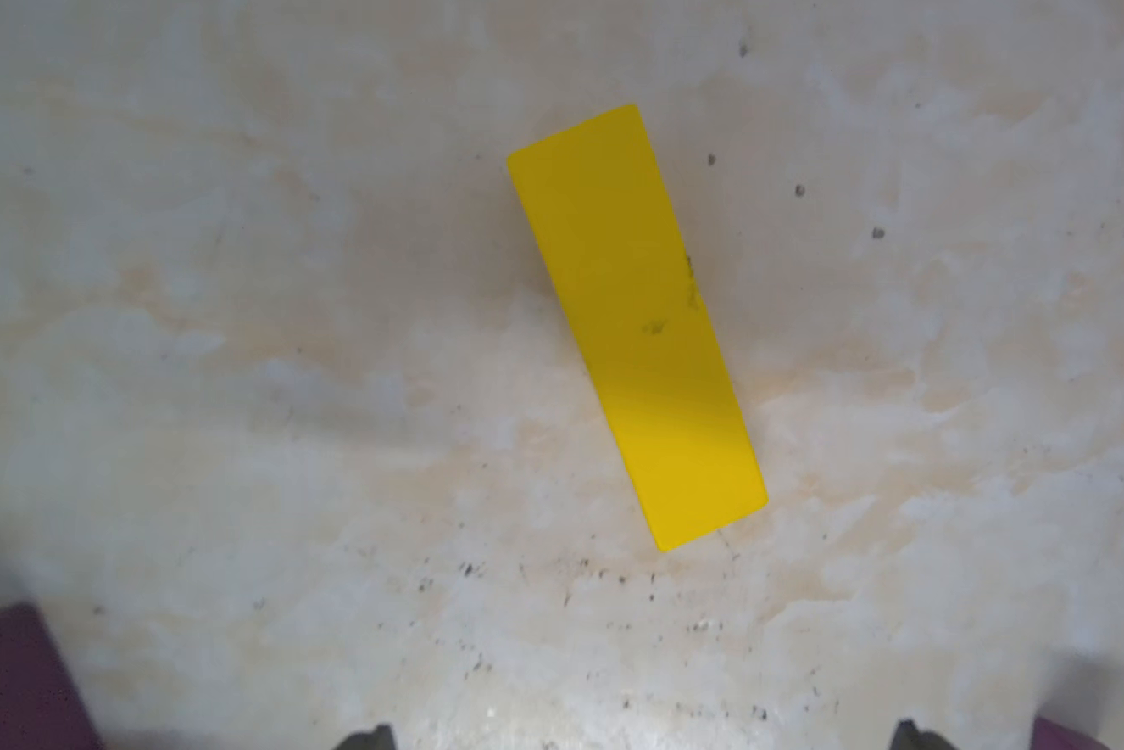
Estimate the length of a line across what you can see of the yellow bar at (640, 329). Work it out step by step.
True span ~ 2.8 cm
Edge pixels: (582, 352), (703, 305)
Span in pixels = sqrt((703 - 582)**2 + (352 - 305)**2) = 130 px
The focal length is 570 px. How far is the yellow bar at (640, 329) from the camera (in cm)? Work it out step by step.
Depth = focal length * true span / span in pixels = 570 * 2.8 / 130 = 12.3 cm
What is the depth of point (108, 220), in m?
0.120
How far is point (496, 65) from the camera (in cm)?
12.4
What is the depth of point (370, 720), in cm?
14.7
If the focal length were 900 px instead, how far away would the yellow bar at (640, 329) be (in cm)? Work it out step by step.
Depth = focal length * true span / span in pixels = 900 * 2.8 / 130 = 19.4 cm
